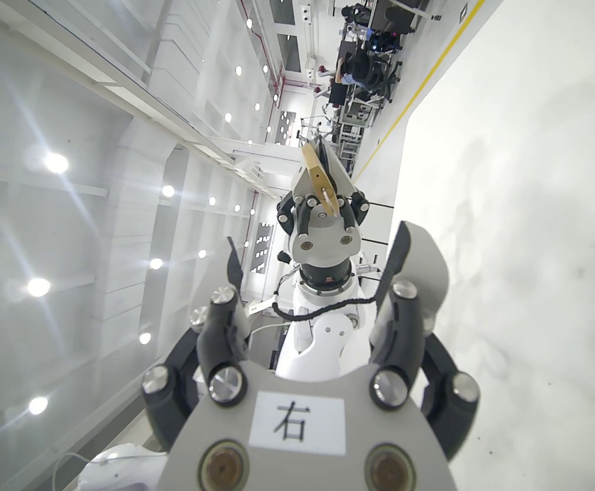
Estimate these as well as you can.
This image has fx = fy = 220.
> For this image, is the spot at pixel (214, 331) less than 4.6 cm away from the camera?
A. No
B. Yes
A
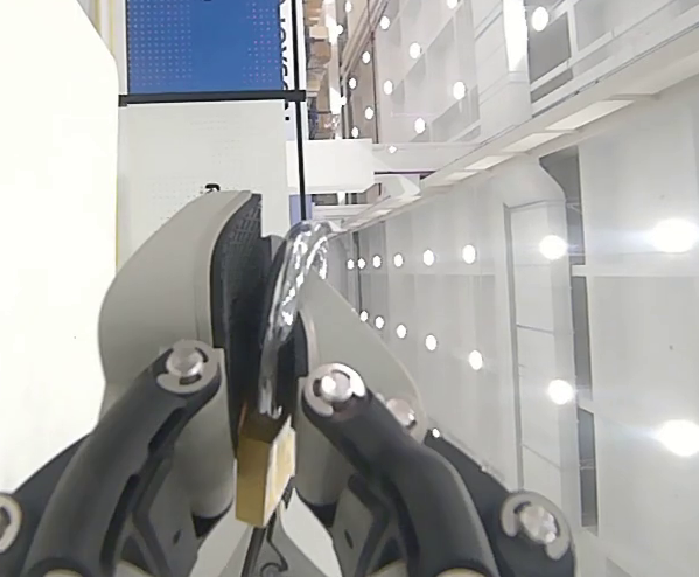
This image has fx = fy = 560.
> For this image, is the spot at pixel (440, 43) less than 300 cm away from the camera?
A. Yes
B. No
B
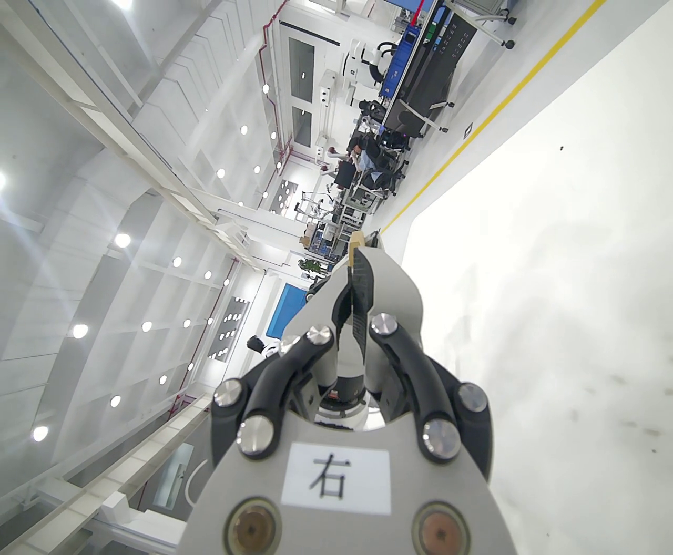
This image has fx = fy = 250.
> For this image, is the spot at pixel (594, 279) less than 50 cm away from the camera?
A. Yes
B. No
A
